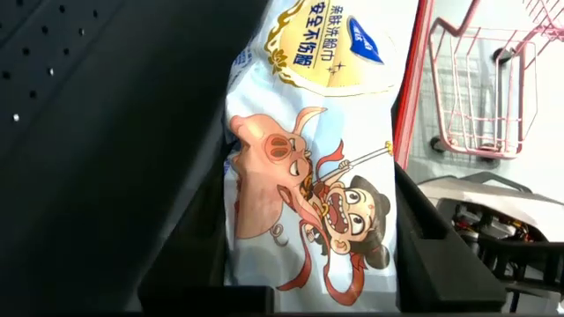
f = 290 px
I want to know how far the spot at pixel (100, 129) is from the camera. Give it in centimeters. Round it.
25 cm.
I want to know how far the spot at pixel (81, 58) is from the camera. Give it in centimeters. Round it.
27 cm.
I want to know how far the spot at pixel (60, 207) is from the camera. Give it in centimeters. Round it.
22 cm.
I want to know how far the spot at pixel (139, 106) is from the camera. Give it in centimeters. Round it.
26 cm.
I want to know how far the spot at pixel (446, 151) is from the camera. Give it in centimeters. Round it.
115 cm.
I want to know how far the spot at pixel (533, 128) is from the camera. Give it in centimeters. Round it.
115 cm.
